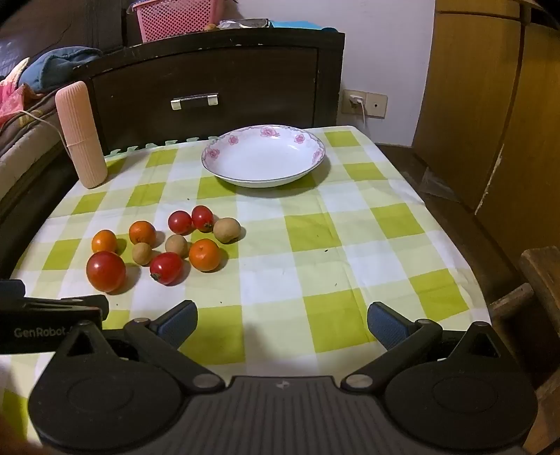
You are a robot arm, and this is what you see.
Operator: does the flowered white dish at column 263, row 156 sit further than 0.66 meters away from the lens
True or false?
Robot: False.
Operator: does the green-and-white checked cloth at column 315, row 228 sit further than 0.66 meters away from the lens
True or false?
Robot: False.
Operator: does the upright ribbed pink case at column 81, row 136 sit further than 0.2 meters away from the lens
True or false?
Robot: True.
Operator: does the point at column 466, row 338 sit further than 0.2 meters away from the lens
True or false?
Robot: False.
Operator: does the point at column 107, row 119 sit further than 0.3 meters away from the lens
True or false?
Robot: True.
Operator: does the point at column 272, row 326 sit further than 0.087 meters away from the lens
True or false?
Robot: True.
